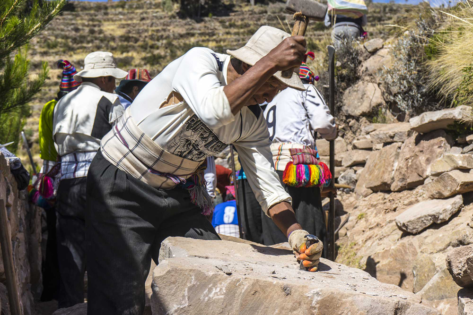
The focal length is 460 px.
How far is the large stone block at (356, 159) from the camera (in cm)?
603.5
